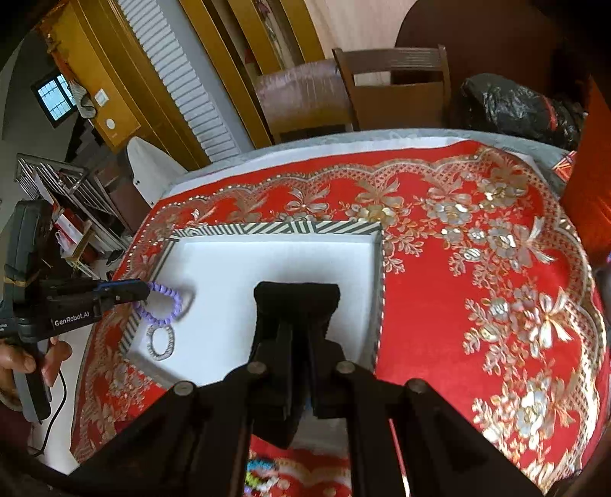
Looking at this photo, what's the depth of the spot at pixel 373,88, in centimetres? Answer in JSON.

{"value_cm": 56.8}

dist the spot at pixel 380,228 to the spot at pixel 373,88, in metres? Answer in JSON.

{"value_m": 0.638}

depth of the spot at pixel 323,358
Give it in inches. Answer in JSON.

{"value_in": 3.3}

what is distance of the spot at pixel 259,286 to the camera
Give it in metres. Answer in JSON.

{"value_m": 0.131}

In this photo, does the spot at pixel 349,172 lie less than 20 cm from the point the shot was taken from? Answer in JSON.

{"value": false}

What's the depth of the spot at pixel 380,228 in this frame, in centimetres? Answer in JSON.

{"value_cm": 23.6}

